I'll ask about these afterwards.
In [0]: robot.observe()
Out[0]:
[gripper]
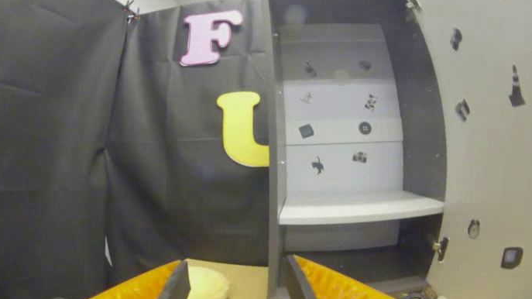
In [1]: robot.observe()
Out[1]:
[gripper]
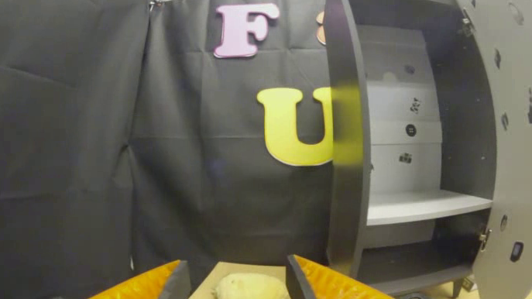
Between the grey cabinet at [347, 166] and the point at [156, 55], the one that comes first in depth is the grey cabinet at [347, 166].
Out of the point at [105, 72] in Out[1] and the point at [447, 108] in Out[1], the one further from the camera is the point at [105, 72] in Out[1].
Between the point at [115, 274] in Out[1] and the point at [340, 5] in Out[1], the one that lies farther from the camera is the point at [115, 274] in Out[1].
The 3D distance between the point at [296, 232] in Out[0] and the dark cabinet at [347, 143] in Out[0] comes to 34.4 centimeters.
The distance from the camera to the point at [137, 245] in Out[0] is 97.5 centimeters.
